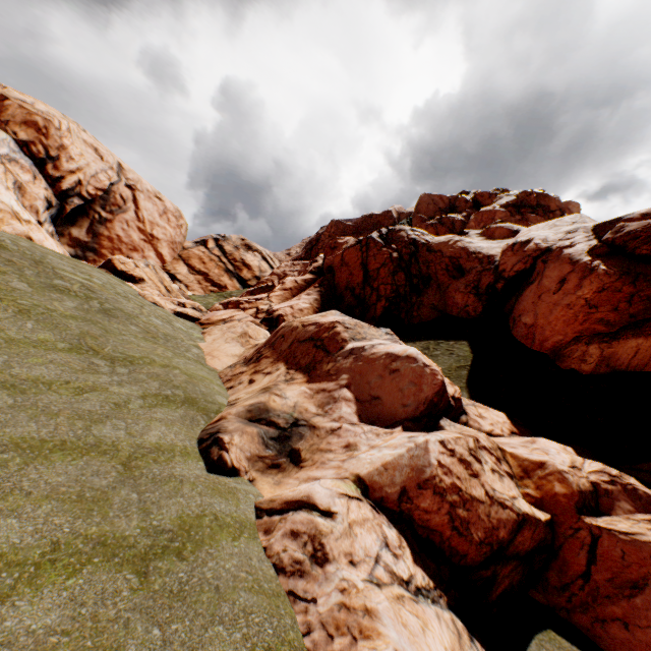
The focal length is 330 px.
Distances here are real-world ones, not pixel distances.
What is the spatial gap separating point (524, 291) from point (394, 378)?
18.8 meters

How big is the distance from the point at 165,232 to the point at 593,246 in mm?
52339

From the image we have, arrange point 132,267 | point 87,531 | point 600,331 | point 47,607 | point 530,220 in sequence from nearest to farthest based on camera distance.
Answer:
point 47,607 < point 87,531 < point 600,331 < point 132,267 < point 530,220

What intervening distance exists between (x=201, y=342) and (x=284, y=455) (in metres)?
14.6

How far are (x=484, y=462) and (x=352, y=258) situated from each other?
2945 cm

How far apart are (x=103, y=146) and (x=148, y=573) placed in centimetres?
5360

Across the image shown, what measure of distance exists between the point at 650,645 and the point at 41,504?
15747mm

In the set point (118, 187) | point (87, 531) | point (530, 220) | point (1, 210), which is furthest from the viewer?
point (530, 220)

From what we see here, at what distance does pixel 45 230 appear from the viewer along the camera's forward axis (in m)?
33.3

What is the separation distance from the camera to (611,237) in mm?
20609

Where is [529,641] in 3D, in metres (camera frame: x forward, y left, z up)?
(9.14, -5.73, -8.87)

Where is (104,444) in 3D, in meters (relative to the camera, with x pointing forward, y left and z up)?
(8.96, 6.09, -3.26)

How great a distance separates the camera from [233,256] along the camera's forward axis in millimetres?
57125

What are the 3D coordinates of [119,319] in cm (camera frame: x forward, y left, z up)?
(1762, 1115, 30)

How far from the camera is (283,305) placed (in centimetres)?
3247

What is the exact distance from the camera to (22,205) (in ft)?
101

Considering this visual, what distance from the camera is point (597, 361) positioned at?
18766mm

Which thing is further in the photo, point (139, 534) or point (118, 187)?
point (118, 187)

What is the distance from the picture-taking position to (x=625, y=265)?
1919 cm

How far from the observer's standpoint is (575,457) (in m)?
13.2

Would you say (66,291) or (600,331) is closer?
(66,291)

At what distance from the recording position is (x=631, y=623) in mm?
9273

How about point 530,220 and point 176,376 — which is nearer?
point 176,376
